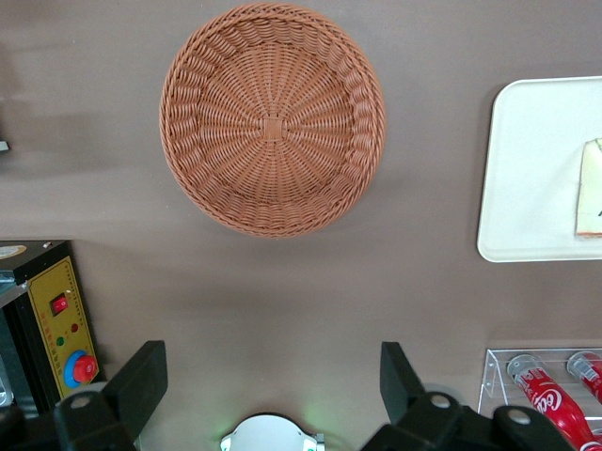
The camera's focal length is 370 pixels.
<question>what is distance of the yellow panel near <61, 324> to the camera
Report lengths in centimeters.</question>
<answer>56.7 cm</answer>
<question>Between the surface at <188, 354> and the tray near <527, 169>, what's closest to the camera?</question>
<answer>the tray near <527, 169></answer>
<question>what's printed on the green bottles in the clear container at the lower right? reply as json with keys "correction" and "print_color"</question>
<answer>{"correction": "the bottles are red, not green", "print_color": "white"}</answer>
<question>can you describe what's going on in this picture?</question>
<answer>a gray surface is seen from above with several items spread around it, including a woven basket, a white tray with something pale on it, and red bottles in a clear holder. on the left there's a black box with a yellow panel and a red button, and dark gripper fingers reach in from the bottom along with a white rounded device.</answer>
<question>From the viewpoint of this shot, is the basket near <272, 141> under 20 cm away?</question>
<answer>no</answer>
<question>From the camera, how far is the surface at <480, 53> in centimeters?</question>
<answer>47.9 cm</answer>
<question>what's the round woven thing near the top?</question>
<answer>it's a wicker basket, seen from above.</answer>
